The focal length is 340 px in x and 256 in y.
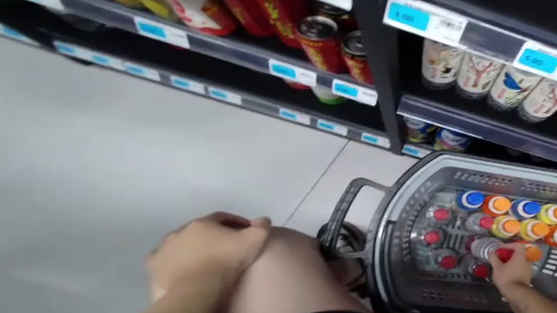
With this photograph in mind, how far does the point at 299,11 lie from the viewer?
54.7 centimetres

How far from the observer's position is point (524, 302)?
0.411 metres

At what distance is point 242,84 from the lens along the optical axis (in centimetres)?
105.4

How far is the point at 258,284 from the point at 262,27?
482 mm

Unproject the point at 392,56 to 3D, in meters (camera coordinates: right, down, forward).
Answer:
(0.118, -0.171, 0.443)

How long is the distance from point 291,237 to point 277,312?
0.375 feet

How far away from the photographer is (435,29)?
12.18 inches

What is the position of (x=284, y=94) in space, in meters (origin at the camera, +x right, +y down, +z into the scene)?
(0.000, -0.208, 1.007)

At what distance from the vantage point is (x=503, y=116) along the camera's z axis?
20.55 inches

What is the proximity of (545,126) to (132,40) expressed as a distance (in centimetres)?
103.0

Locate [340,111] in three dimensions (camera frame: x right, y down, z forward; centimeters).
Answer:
(12.3, -15.1, 95.8)

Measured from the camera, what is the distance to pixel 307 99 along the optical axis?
0.991m

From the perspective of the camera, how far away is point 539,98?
406 millimetres

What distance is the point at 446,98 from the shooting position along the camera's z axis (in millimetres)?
568

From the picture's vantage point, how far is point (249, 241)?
18.80 inches
